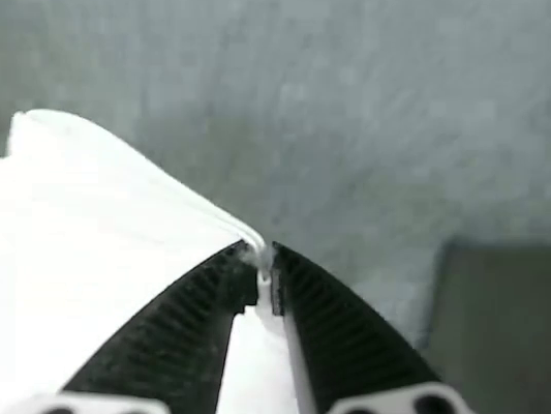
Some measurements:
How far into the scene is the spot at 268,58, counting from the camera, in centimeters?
21.1cm
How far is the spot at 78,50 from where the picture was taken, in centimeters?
20.7cm
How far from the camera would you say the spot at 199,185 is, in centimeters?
22.0cm
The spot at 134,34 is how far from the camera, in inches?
8.1in
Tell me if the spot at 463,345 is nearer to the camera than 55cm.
Yes
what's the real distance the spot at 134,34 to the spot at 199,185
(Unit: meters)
0.072m
